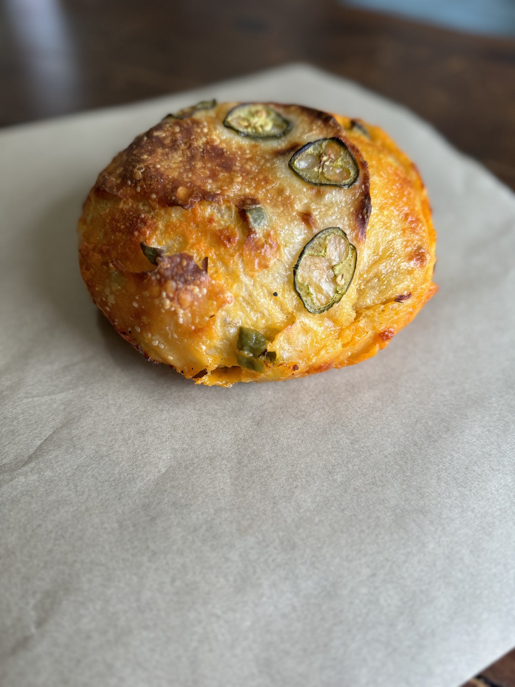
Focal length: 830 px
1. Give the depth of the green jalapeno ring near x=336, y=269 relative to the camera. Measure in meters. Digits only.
0.249
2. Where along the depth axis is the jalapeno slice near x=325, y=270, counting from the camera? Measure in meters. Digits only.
0.250
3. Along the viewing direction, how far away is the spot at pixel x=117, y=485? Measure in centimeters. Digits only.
24.6
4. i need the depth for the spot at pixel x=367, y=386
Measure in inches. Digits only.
10.9
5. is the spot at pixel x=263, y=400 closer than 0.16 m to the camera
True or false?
False
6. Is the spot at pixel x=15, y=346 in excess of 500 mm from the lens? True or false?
False
